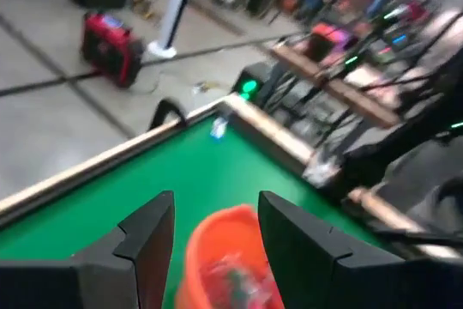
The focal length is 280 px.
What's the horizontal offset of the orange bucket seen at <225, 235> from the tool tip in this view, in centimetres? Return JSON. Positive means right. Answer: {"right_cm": 2.8}
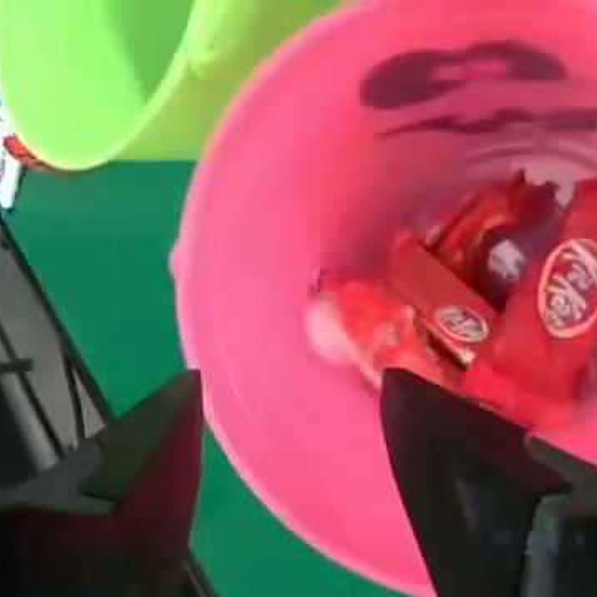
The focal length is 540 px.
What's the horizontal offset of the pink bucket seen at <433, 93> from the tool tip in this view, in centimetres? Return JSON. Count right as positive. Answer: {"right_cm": 4.6}
